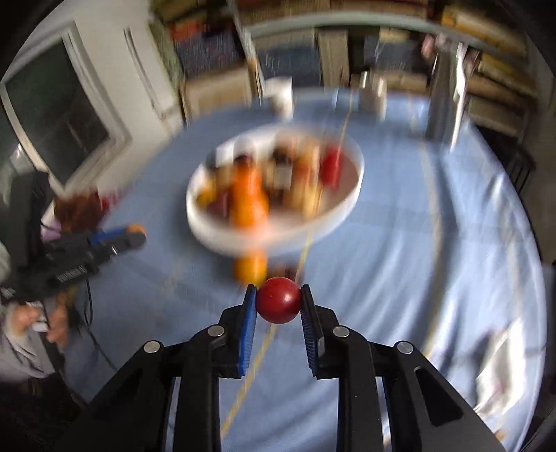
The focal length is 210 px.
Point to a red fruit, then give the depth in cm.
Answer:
(279, 300), 11.1 cm

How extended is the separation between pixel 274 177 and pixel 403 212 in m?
0.187

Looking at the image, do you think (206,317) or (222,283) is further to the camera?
(222,283)

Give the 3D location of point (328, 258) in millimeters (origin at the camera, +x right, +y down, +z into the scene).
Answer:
(56, 25, 238)

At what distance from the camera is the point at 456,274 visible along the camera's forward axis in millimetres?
171

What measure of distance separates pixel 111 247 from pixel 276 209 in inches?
8.19

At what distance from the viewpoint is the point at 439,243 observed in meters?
0.208

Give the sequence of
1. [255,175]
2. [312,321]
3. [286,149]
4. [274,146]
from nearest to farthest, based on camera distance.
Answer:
1. [312,321]
2. [255,175]
3. [286,149]
4. [274,146]

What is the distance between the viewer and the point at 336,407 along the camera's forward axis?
144mm

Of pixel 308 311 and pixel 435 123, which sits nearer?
pixel 308 311

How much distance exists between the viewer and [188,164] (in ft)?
1.499

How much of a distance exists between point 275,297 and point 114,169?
1439 millimetres

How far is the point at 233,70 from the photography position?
1039 mm

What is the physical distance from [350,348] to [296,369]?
140 millimetres

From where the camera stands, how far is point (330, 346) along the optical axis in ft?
0.240

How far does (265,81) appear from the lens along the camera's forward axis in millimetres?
1147

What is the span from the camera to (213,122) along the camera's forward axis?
1.959ft

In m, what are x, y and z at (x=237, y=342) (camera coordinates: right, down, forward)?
(-0.016, 0.040, 0.073)
